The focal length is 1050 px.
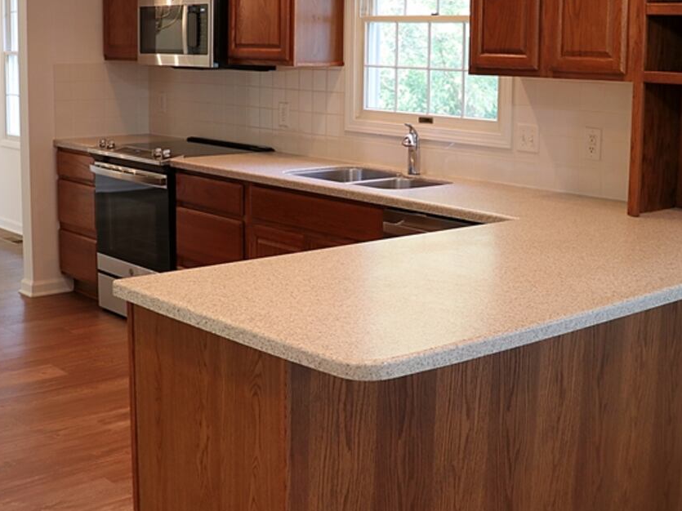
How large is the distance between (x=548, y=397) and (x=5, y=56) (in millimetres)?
6229

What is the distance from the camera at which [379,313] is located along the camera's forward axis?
227cm

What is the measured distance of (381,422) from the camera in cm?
236

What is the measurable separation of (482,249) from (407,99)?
2.02 meters

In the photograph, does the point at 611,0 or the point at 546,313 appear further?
the point at 611,0

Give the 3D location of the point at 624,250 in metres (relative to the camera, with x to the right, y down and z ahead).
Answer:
(0.81, -0.02, 3.00)

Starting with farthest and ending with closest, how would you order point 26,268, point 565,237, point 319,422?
point 26,268 → point 565,237 → point 319,422

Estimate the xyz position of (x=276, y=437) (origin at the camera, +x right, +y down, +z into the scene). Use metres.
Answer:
(-0.13, 0.37, 2.19)

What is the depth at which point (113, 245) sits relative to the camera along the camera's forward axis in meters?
5.61

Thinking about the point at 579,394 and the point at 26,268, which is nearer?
the point at 579,394

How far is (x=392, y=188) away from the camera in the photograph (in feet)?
15.2

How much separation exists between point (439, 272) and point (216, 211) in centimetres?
237

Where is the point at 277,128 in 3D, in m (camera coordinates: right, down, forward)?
(-0.34, -0.68, 5.59)

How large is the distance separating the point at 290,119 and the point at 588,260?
289 centimetres

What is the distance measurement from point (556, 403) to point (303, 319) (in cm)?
91

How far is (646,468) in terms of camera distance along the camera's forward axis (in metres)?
3.11

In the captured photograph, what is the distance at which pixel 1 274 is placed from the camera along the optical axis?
669 centimetres

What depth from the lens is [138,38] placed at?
19.2 feet

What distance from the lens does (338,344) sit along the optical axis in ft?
6.63

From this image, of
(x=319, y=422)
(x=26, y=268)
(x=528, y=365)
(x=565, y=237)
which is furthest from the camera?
(x=26, y=268)

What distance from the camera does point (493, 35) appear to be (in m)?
3.86

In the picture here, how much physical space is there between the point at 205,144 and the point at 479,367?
3666 millimetres

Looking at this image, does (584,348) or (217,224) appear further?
(217,224)
